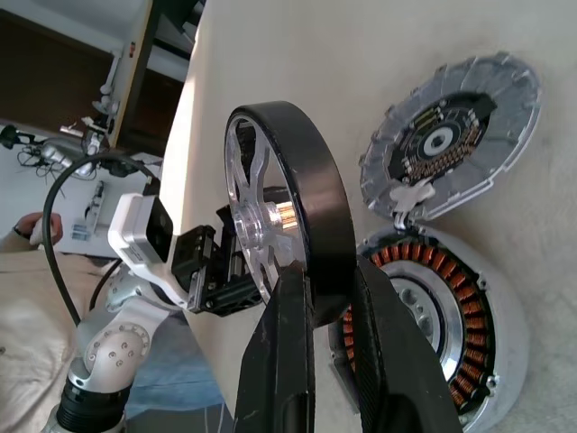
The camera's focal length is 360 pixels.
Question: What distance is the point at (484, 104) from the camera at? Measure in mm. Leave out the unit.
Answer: 153

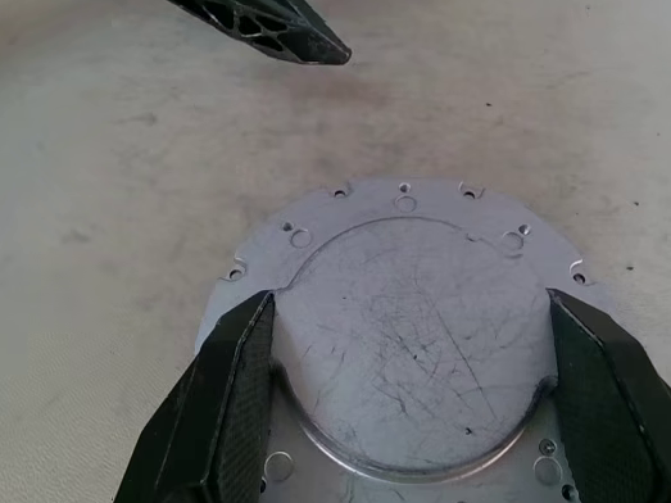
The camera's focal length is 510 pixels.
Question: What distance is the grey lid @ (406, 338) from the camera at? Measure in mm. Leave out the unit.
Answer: 100

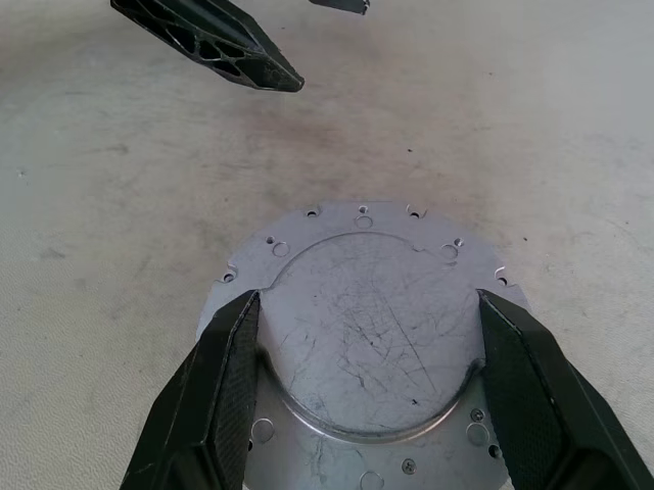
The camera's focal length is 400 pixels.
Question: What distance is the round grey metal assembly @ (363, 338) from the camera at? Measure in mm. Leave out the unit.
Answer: 96

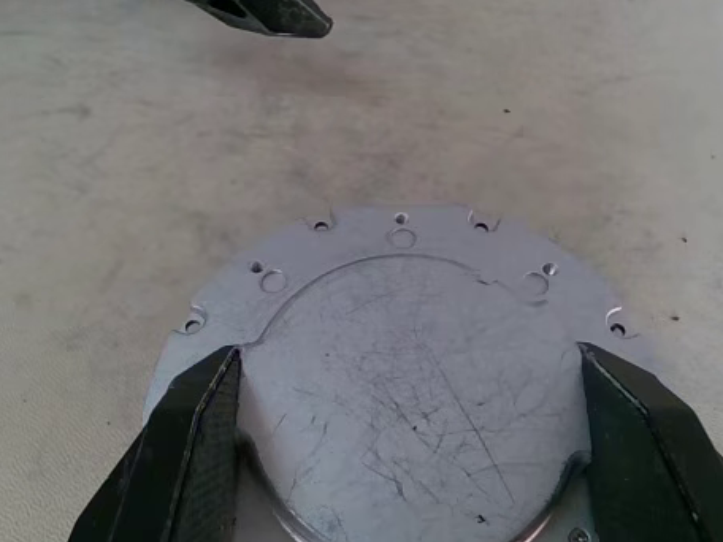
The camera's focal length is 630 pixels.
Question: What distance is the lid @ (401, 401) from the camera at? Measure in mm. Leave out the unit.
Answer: 99

